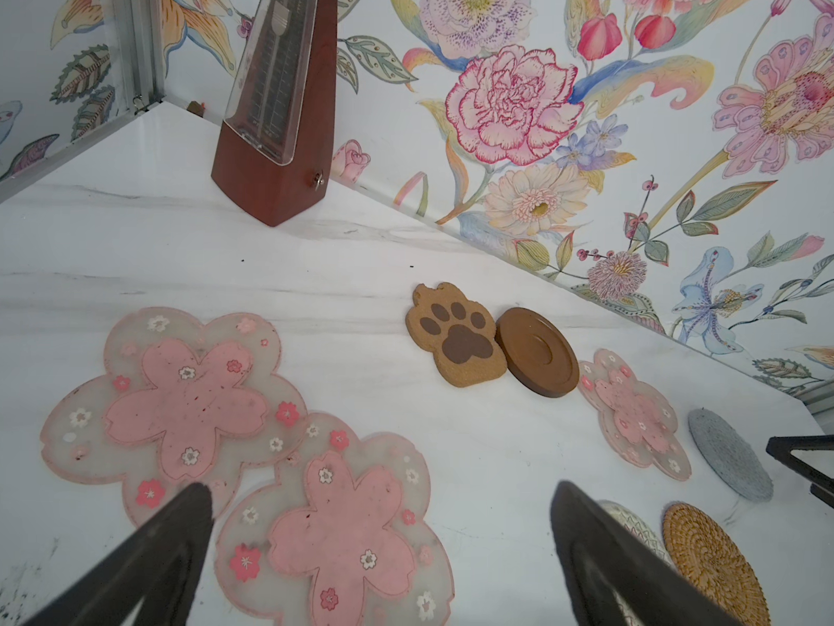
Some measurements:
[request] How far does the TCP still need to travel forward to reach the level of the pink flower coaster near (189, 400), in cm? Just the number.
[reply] 13.3
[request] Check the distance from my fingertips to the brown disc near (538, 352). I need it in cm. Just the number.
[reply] 36.8
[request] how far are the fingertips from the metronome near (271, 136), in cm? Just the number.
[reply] 33.0
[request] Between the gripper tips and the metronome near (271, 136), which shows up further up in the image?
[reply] the metronome near (271, 136)
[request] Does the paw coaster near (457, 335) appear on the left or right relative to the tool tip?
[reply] right
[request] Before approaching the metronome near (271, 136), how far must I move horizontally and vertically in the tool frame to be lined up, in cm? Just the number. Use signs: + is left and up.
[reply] (10.1, 7.1)
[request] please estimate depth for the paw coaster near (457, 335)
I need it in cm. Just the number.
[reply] 38.0
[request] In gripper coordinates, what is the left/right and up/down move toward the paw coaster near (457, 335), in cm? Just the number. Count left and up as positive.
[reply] (-8.6, -11.0)
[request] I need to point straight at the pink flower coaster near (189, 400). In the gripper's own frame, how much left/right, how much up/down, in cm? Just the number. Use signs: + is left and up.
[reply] (13.3, -7.9)
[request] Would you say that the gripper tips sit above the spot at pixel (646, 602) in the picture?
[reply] yes
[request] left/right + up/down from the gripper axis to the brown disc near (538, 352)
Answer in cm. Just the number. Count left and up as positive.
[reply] (-18.8, -14.4)
